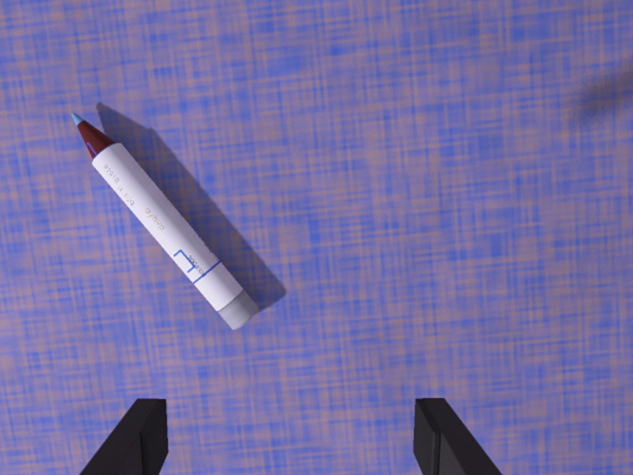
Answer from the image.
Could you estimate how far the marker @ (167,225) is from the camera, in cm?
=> 23.5cm or so.
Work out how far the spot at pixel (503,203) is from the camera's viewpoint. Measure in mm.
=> Roughly 255mm from the viewpoint.
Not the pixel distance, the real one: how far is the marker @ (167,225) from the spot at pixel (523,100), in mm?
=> Close to 194mm.
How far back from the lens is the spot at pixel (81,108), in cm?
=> Looks like 24.4cm.
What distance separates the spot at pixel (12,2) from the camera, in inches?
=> Its depth is about 9.3in.
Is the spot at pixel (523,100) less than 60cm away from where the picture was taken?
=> yes
